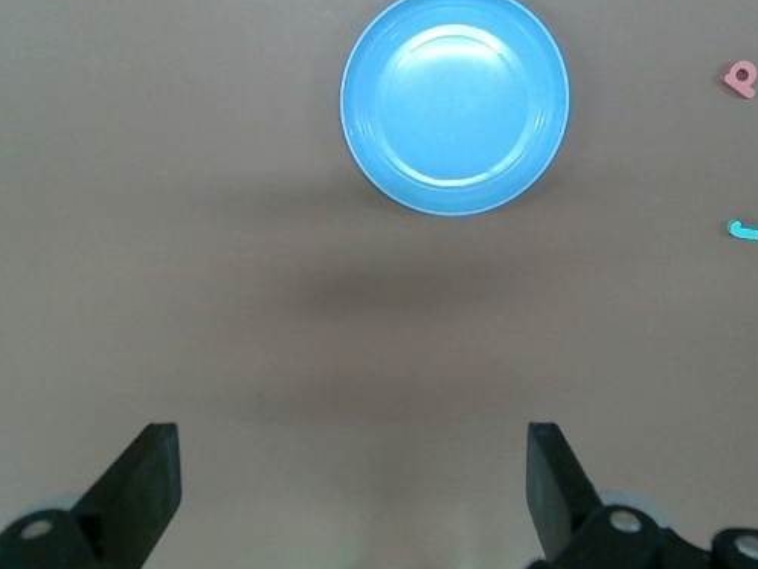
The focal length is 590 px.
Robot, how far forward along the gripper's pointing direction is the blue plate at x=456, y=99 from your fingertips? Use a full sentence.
The along-axis distance from the fingertips to the blue plate at x=456, y=99 works out to 37.6 cm.
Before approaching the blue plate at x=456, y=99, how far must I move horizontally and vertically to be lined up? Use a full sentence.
To center the blue plate at x=456, y=99 on the tool axis, the gripper moves 6.7 cm to the right and 13.0 cm up.
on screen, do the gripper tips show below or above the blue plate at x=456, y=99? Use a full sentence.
The gripper tips appear below the blue plate at x=456, y=99 in the image.
